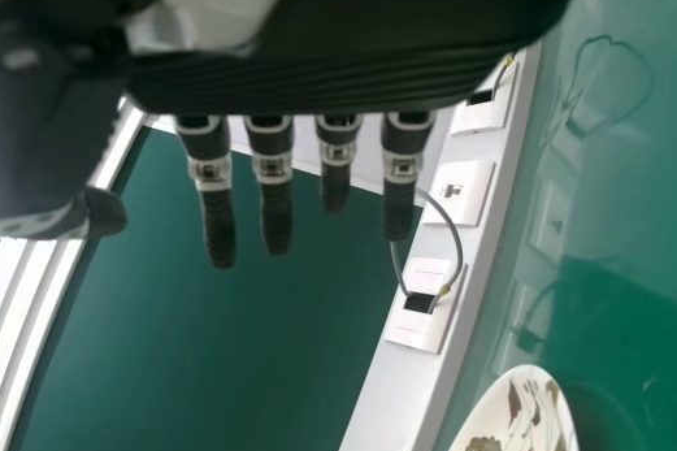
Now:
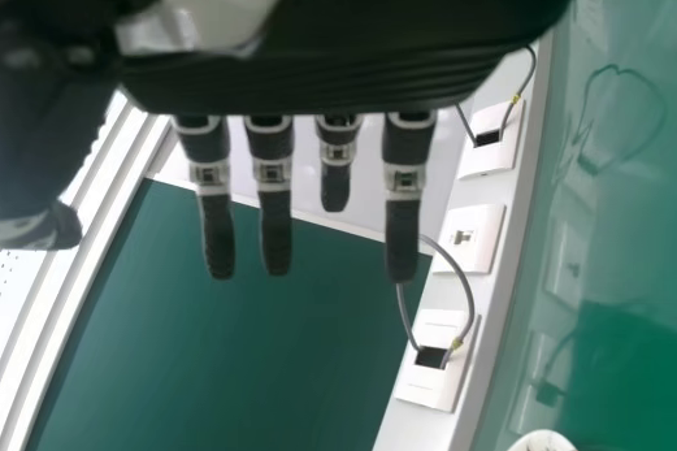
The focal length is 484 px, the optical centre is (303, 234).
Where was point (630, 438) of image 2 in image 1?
[601, 373]
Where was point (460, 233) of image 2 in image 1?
[451, 187]
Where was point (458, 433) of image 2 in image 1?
[443, 373]
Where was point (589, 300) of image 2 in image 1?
[569, 255]
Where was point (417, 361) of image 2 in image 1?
[406, 306]
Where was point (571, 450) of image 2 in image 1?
[549, 379]
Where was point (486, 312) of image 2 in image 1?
[473, 262]
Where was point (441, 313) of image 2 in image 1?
[430, 262]
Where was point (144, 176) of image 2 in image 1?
[143, 123]
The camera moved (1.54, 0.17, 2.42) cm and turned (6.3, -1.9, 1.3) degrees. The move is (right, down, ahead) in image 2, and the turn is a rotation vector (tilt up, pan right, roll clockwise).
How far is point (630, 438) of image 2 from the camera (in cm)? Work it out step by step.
In image 1: (601, 373)
Lens distortion: too large to triangulate
Depth by eye ≈ 13.6 cm
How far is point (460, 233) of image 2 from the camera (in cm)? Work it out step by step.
In image 1: (451, 187)
Lens distortion: small
With the camera's turn undone = (451, 187) rotated by (-6.3, 1.9, -1.3) degrees = (467, 237)
Shift in x = 467 - 460 = 7 px, too small to triangulate
Depth by eye ≈ 55.8 cm
